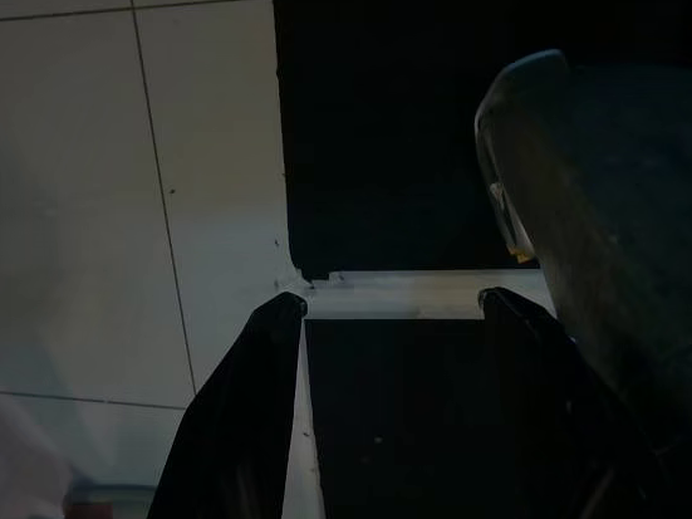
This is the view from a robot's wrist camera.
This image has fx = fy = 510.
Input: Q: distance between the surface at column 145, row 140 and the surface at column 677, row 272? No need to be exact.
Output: approx. 59 cm
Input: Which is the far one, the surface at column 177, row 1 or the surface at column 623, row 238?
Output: the surface at column 177, row 1
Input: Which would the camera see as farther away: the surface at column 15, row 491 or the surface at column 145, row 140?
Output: the surface at column 15, row 491
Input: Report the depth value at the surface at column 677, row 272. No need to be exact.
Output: approx. 8 cm
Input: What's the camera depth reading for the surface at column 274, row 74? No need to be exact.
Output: approx. 52 cm
